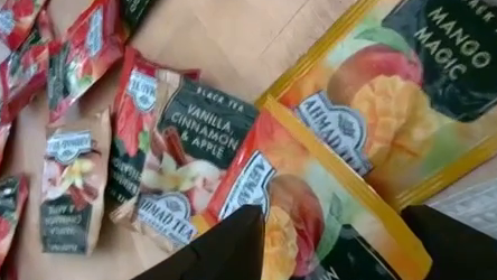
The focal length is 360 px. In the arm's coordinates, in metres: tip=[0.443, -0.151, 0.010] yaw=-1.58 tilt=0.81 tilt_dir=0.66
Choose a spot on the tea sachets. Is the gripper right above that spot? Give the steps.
Tea sachets: pixel (273, 171)
Spot straight below the gripper: (333, 212)
Offset right in the image ≈ -0.019 m
Offset up in the image ≈ 0.014 m
Image right, in the arm's axes = (cos(yaw), sin(yaw)) = (cos(-1.58), sin(-1.58)) = (-0.009, -1.000)
Image up, in the arm's axes = (-sin(yaw), cos(yaw)) = (1.000, -0.009)
Move = offset right × image right + offset up × image up = -0.019 × (-0.009, -1.000) + 0.014 × (1.000, -0.009) = (0.014, 0.019) m
Target = tip + move = (0.443, -0.151) + (0.014, 0.019) = (0.457, -0.132) m
Distance to move = √(0.014² + 0.019²) = 0.024 m
Lined up (within 0.02 m)? 0.024 ≥ 0.02, so no
